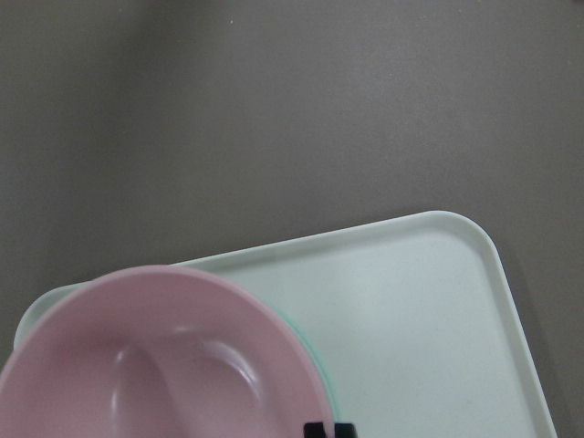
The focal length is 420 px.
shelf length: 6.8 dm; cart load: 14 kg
the depth at the spot at pixel x=297, y=181? Tell me briefly. -> Close to 0.289 meters.
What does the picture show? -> A pink bowl is close to the camera, partly covering a light teal rim and a pale tray on a dark grey surface.
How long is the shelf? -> 6.8 dm
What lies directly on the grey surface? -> Tray
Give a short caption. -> Pink bowl above a white tray
How far away from the viewer does the bowl at x=155, y=365 sit? Tell me briefly. -> 0.232 meters or so.
Compute the depth of the spot at pixel x=36, y=229 in camera coordinates. Tell me briefly. -> Close to 0.298 meters.
